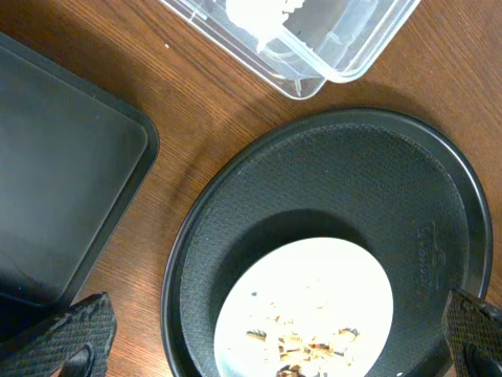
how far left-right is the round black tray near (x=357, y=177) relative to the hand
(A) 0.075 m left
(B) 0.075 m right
(B)
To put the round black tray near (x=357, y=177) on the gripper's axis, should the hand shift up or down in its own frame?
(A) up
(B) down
(B)
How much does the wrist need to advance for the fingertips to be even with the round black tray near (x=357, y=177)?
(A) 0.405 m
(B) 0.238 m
(B)
